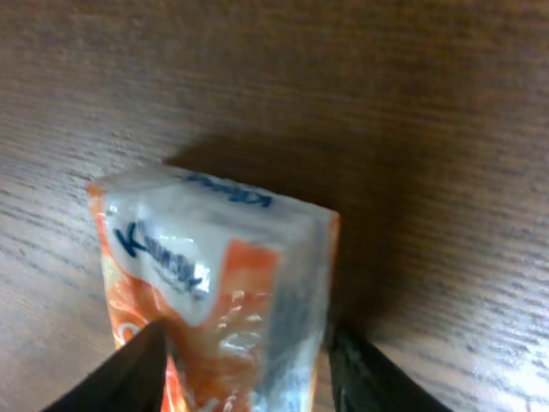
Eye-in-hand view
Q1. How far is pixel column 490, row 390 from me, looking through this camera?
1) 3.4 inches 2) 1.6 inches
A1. 1

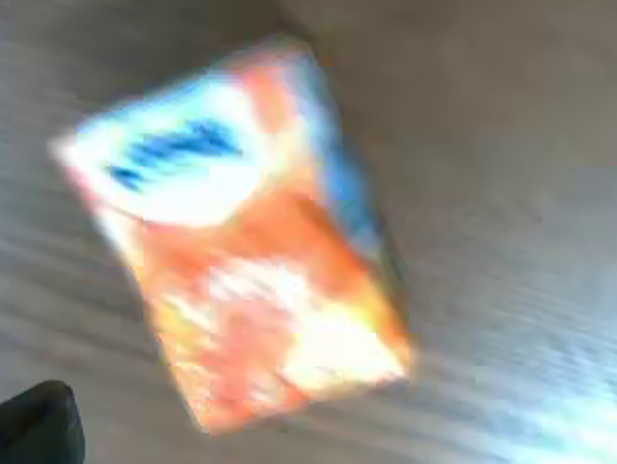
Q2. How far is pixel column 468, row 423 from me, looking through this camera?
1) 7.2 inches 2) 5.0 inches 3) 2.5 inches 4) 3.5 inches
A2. 1

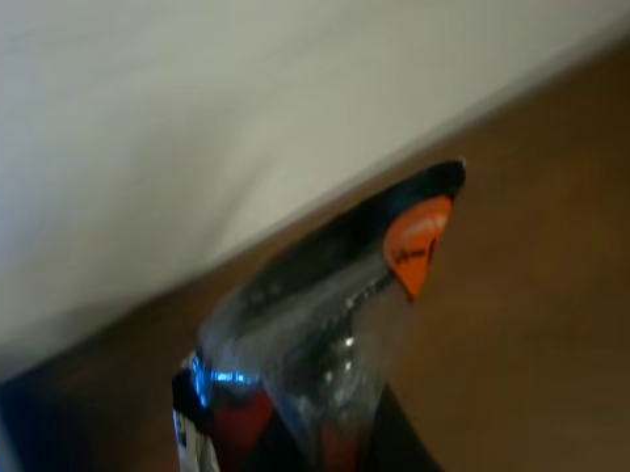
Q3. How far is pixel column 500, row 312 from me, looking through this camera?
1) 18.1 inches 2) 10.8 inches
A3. 2

